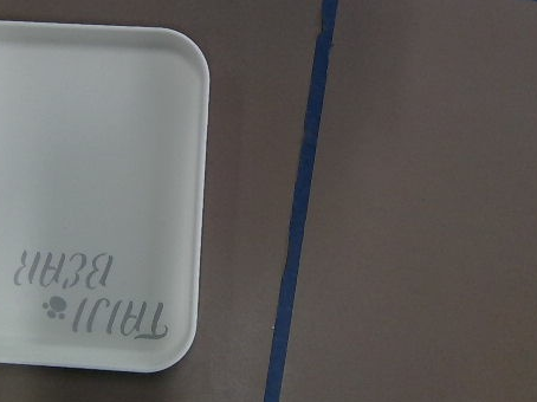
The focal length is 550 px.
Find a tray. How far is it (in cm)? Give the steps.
Position in the image: (18, 163)
Edge pixels: (6, 362), (22, 23)
Size in the image = sqrt((22 - 6)^2 + (362 - 23)^2) = 339 px
Real size: about 22.5 cm
Depth = focal length * real size / size in the image = 550 * 22.5 / 339 = 36.5 cm
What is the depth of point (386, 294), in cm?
36.2
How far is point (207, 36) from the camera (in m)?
0.360
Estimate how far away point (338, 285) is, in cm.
36.2
